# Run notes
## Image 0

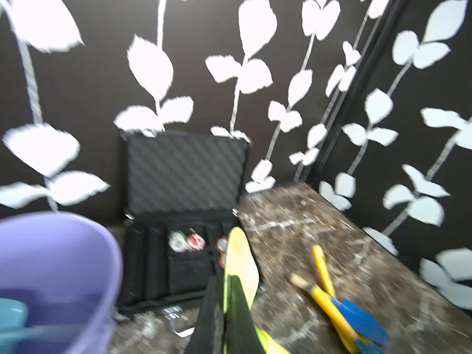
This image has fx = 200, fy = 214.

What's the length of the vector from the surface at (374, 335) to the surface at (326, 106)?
64 cm
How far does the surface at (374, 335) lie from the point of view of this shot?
43 cm
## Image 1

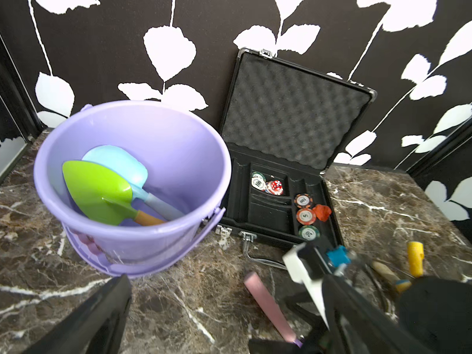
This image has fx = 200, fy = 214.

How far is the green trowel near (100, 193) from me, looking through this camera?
26 cm
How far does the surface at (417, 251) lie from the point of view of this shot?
44 cm
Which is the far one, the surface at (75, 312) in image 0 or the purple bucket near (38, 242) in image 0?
The surface at (75, 312) in image 0
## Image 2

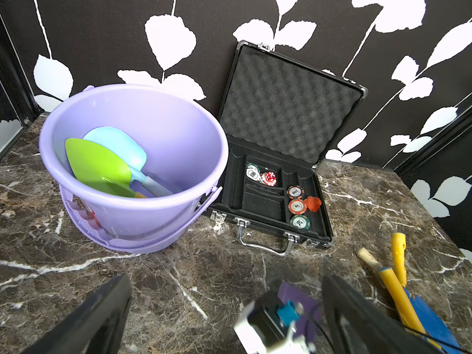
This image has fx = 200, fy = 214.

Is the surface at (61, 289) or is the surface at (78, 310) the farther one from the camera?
The surface at (61, 289)
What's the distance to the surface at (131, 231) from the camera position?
23 cm
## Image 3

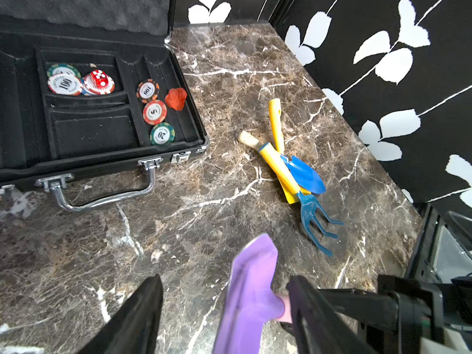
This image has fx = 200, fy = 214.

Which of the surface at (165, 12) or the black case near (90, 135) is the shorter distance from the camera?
The black case near (90, 135)
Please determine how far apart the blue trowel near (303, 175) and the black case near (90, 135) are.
37 cm
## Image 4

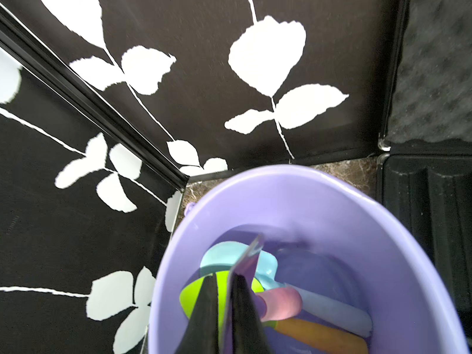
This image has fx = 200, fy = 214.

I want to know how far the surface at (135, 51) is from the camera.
27 cm
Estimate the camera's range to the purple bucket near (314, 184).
18 cm
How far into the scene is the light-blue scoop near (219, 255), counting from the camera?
23 cm
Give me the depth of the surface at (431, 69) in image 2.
54 cm
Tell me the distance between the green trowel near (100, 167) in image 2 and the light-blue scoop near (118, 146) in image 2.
4 cm
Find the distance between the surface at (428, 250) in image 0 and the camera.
66 cm
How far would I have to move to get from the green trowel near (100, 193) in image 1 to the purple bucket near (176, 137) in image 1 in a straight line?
13 cm
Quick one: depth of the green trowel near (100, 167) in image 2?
26 cm
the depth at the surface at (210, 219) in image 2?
40 cm
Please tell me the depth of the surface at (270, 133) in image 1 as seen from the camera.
49 cm
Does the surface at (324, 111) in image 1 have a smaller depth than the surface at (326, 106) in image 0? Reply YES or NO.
YES
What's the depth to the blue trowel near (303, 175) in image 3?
41 cm
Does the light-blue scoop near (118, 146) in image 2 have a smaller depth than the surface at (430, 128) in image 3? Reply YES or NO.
YES
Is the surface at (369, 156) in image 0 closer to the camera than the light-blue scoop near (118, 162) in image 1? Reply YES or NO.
NO
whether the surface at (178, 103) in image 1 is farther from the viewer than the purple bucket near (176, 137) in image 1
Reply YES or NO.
YES
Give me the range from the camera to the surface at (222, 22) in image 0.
41 cm
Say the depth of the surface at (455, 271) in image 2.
54 cm
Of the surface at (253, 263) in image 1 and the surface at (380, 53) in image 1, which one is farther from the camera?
The surface at (380, 53) in image 1
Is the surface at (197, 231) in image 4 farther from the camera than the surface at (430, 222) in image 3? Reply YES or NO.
NO
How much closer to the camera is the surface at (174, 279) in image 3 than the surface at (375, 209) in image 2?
34 cm
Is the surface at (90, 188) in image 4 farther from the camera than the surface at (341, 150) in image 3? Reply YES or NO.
NO
